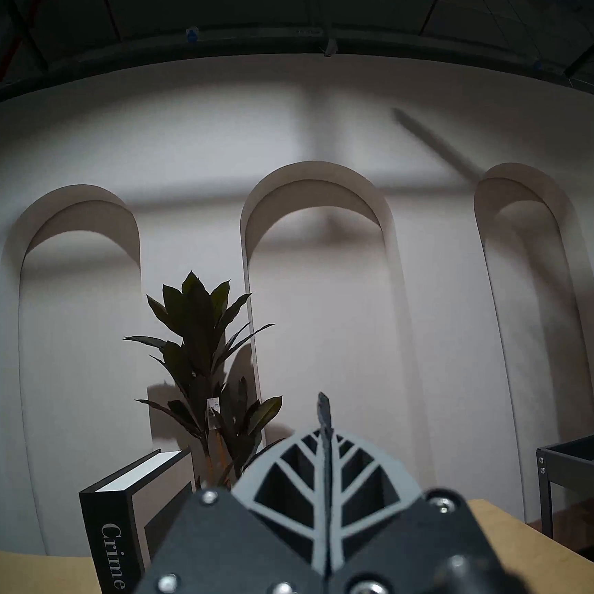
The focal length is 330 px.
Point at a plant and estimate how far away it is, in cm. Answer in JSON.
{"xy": [198, 315], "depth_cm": 123.7}
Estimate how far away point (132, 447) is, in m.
1.57
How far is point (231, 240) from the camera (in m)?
1.60
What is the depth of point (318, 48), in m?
1.84
